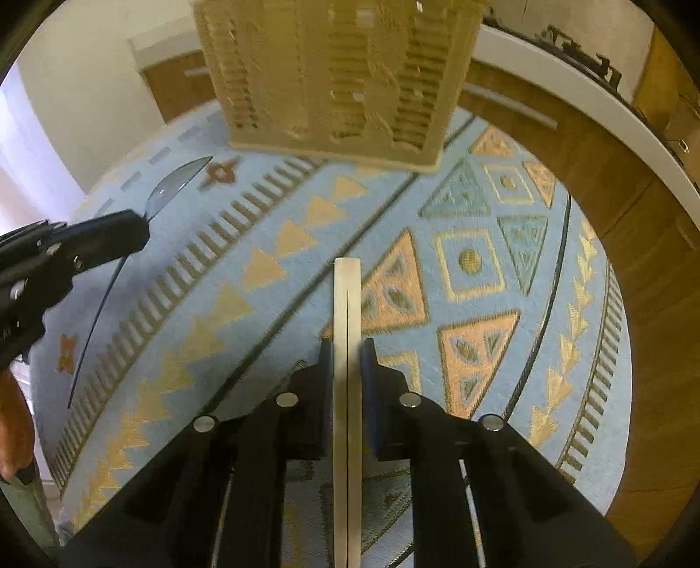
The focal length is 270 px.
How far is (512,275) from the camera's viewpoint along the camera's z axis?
15.6 centimetres

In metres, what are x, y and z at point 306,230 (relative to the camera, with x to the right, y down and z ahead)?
(-0.027, -0.035, 0.167)

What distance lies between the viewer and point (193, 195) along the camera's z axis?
181mm

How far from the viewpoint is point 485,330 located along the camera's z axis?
0.141 metres

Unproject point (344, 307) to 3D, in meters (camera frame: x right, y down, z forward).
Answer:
(-0.002, 0.012, 0.142)

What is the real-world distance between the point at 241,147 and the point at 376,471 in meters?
0.257

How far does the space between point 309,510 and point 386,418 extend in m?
0.083

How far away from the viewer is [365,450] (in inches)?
4.44

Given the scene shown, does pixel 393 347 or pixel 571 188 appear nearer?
pixel 393 347

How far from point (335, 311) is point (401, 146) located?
12.9 cm

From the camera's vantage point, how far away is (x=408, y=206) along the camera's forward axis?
0.177 meters

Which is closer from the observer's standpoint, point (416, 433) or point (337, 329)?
point (416, 433)

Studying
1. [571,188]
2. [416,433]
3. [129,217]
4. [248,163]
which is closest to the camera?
[416,433]

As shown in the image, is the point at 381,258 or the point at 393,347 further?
the point at 381,258

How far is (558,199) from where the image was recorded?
0.193 meters

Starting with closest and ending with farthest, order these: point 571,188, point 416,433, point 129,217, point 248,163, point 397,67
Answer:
point 416,433, point 129,217, point 397,67, point 248,163, point 571,188

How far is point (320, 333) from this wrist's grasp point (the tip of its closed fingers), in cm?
2.2

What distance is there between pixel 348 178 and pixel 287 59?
0.324 feet

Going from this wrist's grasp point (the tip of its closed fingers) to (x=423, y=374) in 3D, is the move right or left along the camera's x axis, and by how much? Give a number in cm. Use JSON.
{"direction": "right", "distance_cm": 3.7}

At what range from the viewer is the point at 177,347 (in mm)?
132

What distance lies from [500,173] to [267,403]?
246 mm

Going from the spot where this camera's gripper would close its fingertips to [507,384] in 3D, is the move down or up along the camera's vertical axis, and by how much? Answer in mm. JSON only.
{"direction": "down", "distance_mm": 20}

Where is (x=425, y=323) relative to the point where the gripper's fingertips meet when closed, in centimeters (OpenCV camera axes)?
(4.1, -1.5, 1.3)

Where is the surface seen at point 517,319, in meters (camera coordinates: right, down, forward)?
(0.105, 0.022, 0.143)

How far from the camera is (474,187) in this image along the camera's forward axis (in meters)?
0.189

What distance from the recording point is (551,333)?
139mm

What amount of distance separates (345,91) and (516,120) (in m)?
0.293
